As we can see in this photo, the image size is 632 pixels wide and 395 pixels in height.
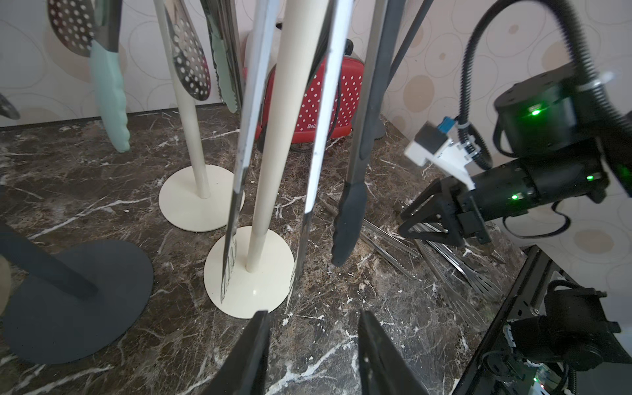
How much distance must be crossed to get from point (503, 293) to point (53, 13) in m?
0.744

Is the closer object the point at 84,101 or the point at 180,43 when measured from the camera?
the point at 180,43

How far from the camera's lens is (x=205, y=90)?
192 millimetres

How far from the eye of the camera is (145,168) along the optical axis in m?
0.404

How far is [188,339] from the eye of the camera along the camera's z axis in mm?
285

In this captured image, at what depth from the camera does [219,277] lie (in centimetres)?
33.3

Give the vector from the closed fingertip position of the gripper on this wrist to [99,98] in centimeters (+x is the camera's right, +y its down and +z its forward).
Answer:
(-17.8, -12.7, 8.8)

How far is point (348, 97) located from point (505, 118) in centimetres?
34.2

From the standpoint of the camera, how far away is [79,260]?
0.970 ft

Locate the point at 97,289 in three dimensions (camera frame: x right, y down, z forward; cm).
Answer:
(-27.7, 11.1, 28.3)

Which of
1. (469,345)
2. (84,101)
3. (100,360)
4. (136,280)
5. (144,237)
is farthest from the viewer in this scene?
(84,101)

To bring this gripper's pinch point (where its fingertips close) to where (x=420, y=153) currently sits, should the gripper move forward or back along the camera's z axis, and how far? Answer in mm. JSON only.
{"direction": "forward", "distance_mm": 186}

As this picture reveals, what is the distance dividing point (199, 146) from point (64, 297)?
9.33 inches

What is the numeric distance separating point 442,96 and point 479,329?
590mm

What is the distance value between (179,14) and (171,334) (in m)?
0.326

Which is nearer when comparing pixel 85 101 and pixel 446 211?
pixel 446 211

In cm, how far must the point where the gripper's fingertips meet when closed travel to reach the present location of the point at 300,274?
28.0

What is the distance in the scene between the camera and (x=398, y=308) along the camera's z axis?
389mm

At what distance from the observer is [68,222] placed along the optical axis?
1.053 ft

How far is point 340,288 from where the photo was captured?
37.9 cm

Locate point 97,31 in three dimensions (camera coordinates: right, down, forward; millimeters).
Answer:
(-154, -111, 157)

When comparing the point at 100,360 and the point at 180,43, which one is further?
the point at 100,360

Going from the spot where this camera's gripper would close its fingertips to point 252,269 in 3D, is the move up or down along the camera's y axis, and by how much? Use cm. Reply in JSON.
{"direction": "down", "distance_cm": 5.2}

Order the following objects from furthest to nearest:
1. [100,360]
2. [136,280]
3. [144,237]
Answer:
[144,237] → [136,280] → [100,360]

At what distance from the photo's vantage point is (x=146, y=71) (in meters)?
0.461

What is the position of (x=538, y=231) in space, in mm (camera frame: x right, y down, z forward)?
(606, 86, 592)

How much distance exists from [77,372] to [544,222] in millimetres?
938
